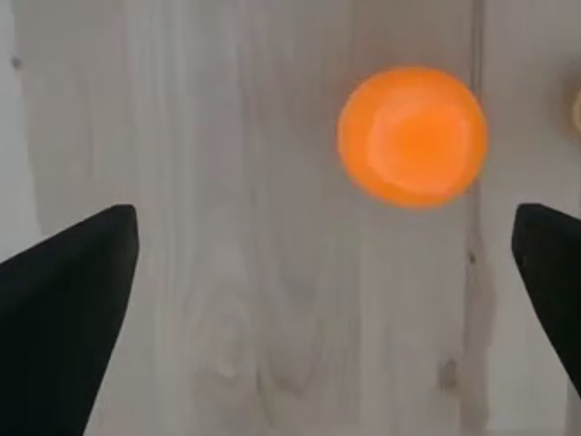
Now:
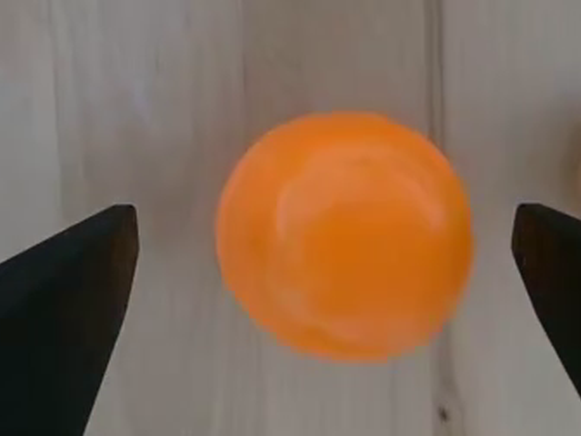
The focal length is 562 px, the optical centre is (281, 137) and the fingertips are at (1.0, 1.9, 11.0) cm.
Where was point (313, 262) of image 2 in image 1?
[393, 148]
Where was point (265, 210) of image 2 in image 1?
[367, 120]
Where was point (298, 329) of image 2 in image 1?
[381, 182]
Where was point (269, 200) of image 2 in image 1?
[370, 115]
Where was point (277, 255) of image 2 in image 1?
[371, 146]
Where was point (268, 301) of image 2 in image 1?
[368, 169]
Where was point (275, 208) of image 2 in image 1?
[373, 119]
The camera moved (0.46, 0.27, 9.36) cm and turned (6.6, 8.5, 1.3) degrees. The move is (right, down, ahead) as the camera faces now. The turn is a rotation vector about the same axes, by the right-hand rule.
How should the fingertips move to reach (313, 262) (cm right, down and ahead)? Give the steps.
In image 1: (393, 148)
Lens distortion: small
Corrected for the turn = (393, 148) rotated by (-6.6, -8.5, -1.3) degrees = (310, 211)
Parallax in y = 211 − 262 = -51 px
Pixels from centre = 211 − 137 = 74 px
Depth = (focal length × move down − pixels from centre × move ahead) ÷ parallax = (562 × 0.27 − 74 × 9.36) ÷ (-51) = (151.74 − 692.64) ÷ (-51) = -540.9 ÷ (-51) = 10.6 cm
Right of the camera = (x − centre x) × depth ÷ focal length = (313 − 281) × 10.6 ÷ 562 = 0.6 cm
Down from the camera = (y − centre y) × depth ÷ focal length = (262 − 137) × 10.6 ÷ 562 = 2.4 cm
From the fingertips = (right, down, depth) − fingertips = (0.6, 2.4, 10.6) − (1.0, 1.9, 11.0) = (-0.4, 0.5, -0.4) cm
Is that point where the fingertips would close? yes
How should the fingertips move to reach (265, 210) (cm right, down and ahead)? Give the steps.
In image 1: (367, 120)
Lens distortion: small
Corrected for the turn = (367, 120) rotated by (-6.6, -8.5, -1.3) degrees = (283, 184)
Parallax in y = 184 − 210 = -26 px
Pixels from centre = 184 − 137 = 47 px
Depth = (focal length × move down − pixels from centre × move ahead) ÷ parallax = (562 × 0.27 − 47 × 9.36) ÷ (-26) = (151.74 − 439.92) ÷ (-26) = -288.18 ÷ (-26) = 11.1 cm
Right of the camera = (x − centre x) × depth ÷ focal length = (265 − 281) × 11.1 ÷ 562 = -0.3 cm
Down from the camera = (y − centre y) × depth ÷ focal length = (210 − 137) × 11.1 ÷ 562 = 1.4 cm
From the fingertips = (right, down, depth) − fingertips = (-0.3, 1.4, 11.1) − (1.0, 1.9, 11.0) = (-1.3, -0.5, 0.1) cm
Is that point where the fingertips would close? yes
